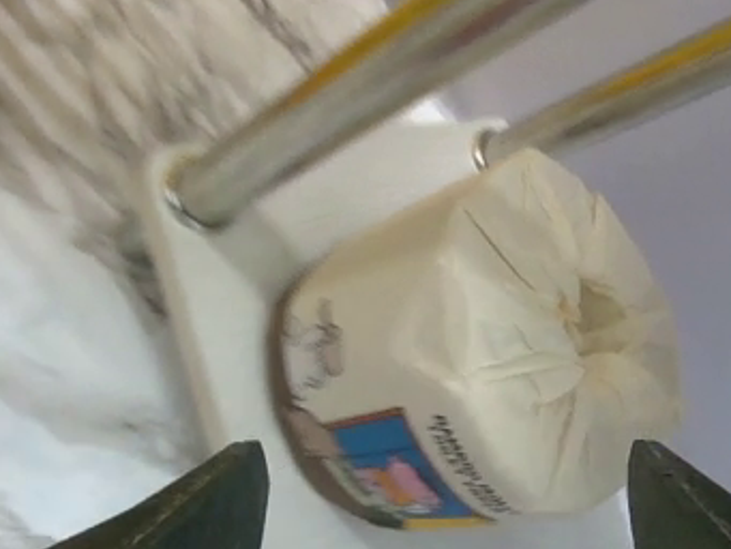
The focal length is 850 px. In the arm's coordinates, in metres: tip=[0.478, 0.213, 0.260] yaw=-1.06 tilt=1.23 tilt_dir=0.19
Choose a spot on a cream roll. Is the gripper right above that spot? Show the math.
Cream roll: at (485, 348)
Spot straight below the gripper: (54, 518)
Offset right in the picture: about 0.065 m
Offset up in the picture: about 0.043 m
Picture right, in the arm's axes = (cos(yaw), sin(yaw)) = (cos(-1.06), sin(-1.06)) = (0.489, -0.872)
Picture up, in the arm's axes = (-sin(yaw), cos(yaw)) = (0.872, 0.489)
Move = offset right * picture right + offset up * picture up = 0.065 * (0.489, -0.872) + 0.043 * (0.872, 0.489) = (0.069, -0.036) m
New position = tip + move = (0.478, 0.213) + (0.069, -0.036) = (0.547, 0.177) m
Length of the move = sqrt(0.069^2 + (-0.036)^2) = 0.078 m
Lined up (within 0.02 m)? 0.078 >= 0.02, so no
